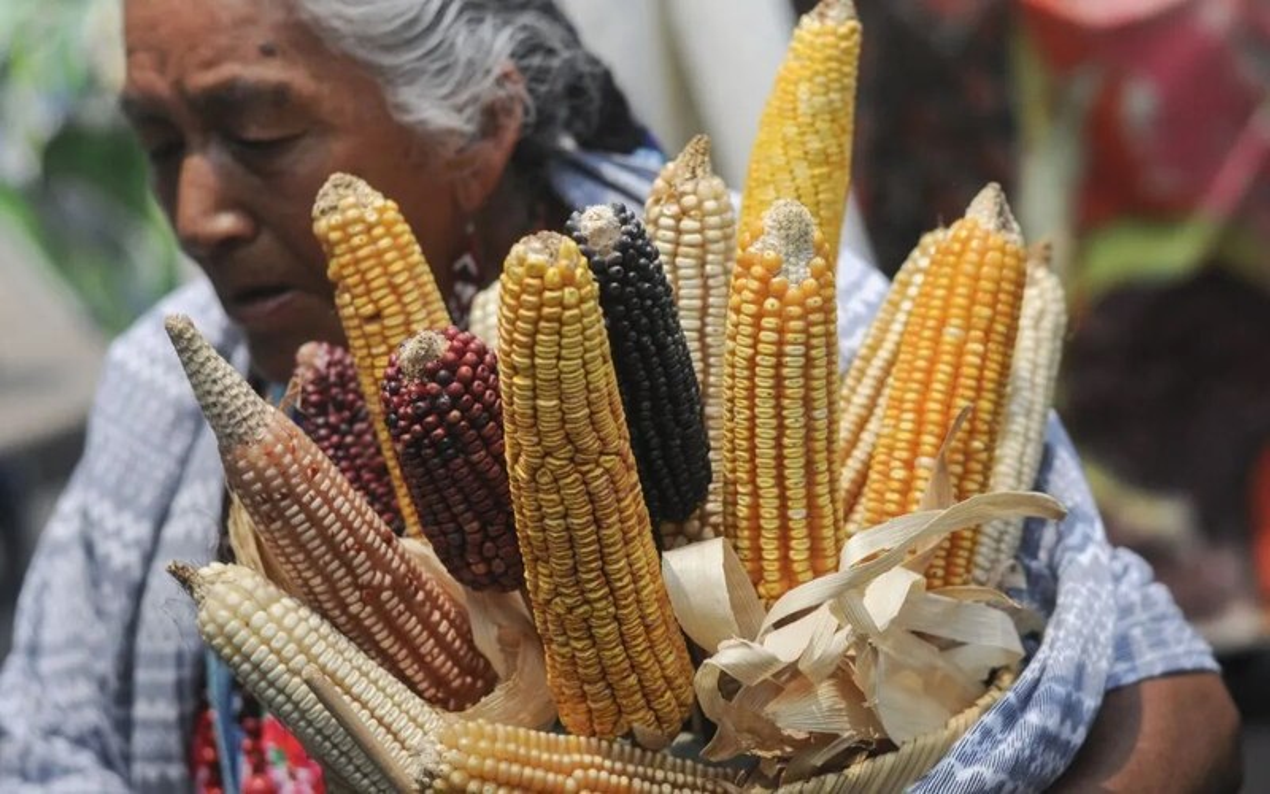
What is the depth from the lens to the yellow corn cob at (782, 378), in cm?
112.2
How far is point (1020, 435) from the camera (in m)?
1.229
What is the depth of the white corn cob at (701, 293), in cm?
117.1
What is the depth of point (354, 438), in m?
1.227
